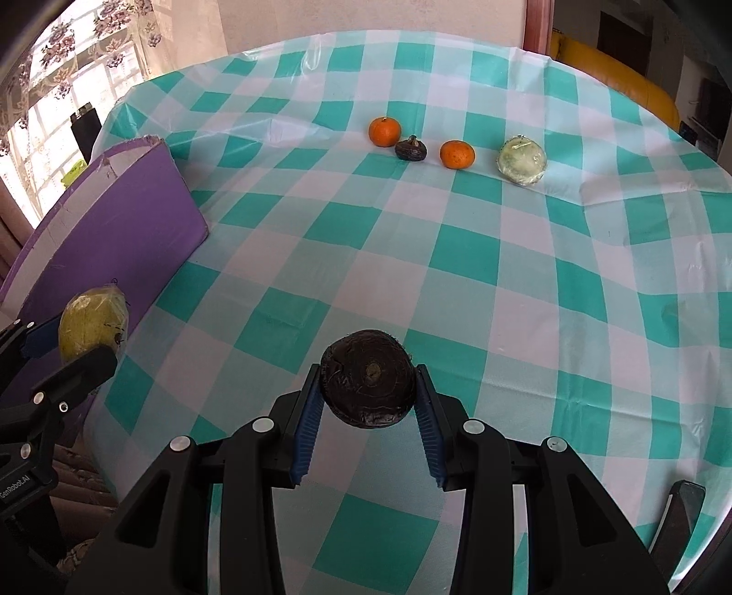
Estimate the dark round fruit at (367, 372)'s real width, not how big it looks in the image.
0.038 m

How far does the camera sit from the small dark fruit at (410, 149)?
0.299 m

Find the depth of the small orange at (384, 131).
0.316 m

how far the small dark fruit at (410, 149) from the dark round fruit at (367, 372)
0.287 m

